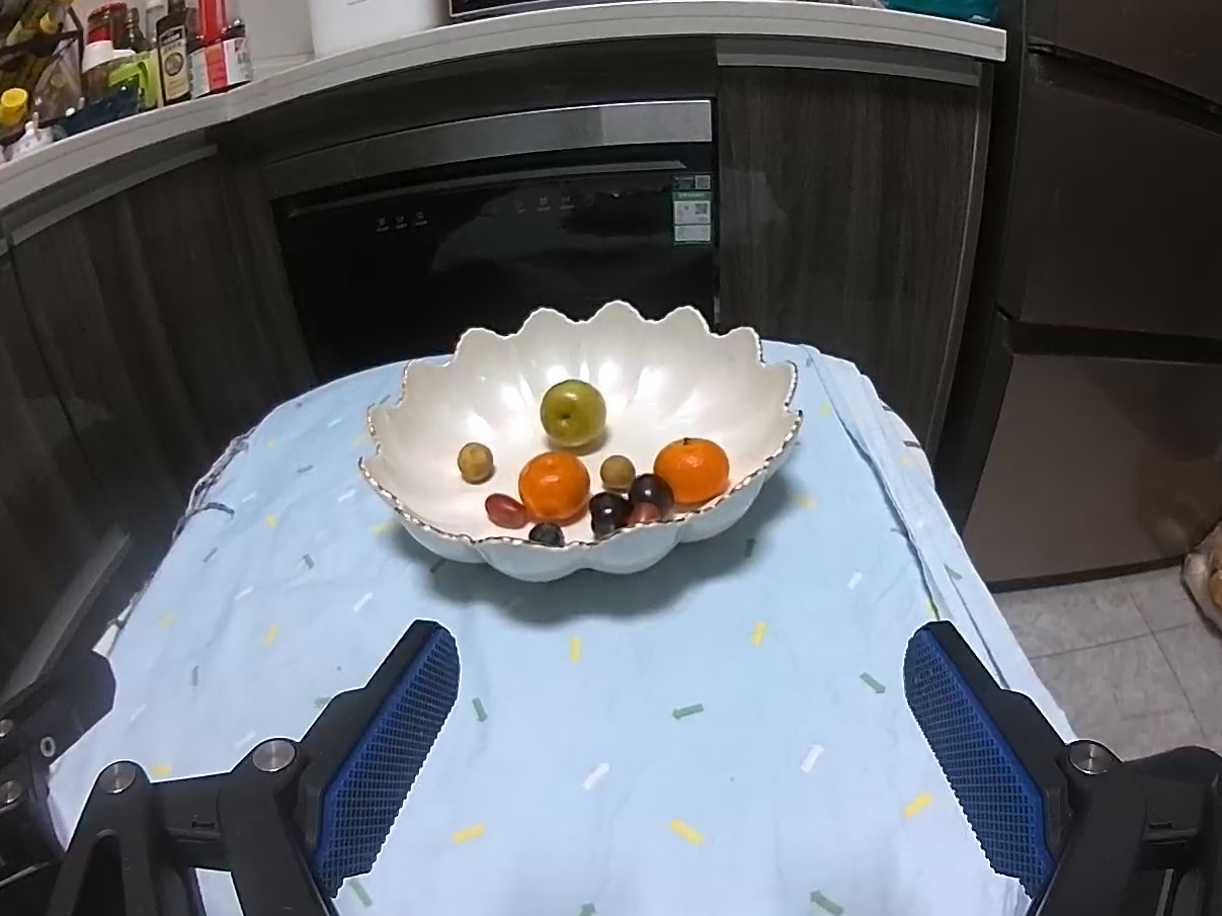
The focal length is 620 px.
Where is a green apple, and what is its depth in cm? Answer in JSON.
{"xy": [572, 414], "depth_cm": 42.5}
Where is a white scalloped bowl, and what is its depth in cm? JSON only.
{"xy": [672, 369], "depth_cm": 48.8}
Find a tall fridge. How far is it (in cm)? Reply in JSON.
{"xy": [1178, 155], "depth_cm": 50.7}
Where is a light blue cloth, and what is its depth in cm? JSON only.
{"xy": [672, 744], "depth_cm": 26.3}
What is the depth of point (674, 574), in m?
0.355
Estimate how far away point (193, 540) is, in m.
0.362
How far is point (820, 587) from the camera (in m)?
0.336
